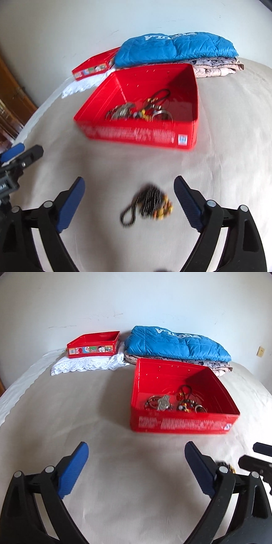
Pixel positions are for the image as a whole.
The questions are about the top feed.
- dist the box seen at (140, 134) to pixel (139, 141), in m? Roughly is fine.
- About 0.02 m
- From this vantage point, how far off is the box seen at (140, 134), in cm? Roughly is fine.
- About 22 cm
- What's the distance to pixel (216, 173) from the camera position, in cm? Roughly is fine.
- About 17 cm
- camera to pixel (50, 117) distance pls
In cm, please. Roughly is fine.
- About 48 cm
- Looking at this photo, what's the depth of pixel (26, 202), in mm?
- About 219 mm
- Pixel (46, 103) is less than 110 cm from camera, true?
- Yes
